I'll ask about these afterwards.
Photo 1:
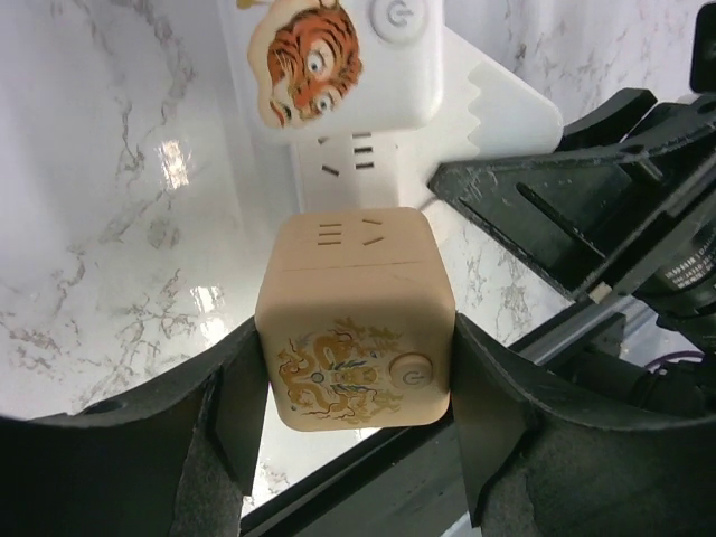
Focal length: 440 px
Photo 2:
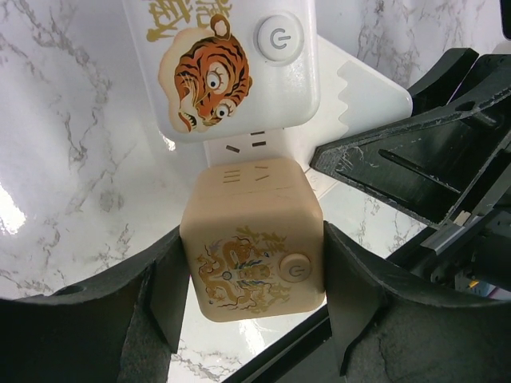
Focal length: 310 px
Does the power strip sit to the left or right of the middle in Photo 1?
right

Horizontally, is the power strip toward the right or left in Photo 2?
right

